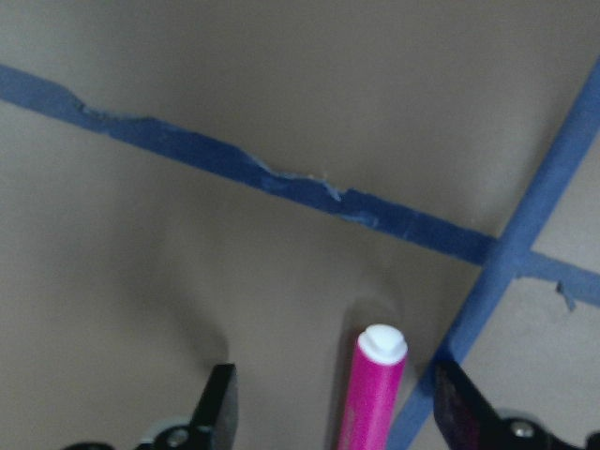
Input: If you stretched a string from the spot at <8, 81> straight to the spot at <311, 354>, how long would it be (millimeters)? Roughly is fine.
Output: 127 mm or so.
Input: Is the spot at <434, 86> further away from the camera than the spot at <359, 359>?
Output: no
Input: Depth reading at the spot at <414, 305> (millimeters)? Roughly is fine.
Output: It's about 142 mm away.
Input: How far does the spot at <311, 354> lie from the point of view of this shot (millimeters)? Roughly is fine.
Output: The spot at <311, 354> sits about 152 mm away.
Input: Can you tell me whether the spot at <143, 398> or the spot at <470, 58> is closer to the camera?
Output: the spot at <470, 58>
